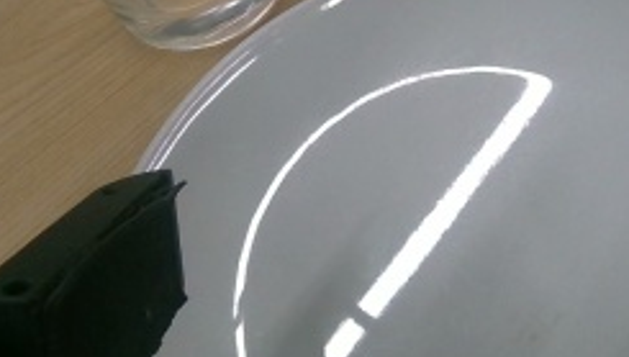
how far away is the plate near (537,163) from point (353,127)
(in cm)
5.1 cm

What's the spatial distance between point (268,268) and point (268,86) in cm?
5.0 cm

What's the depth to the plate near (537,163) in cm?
14.1 cm

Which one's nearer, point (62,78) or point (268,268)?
point (268,268)

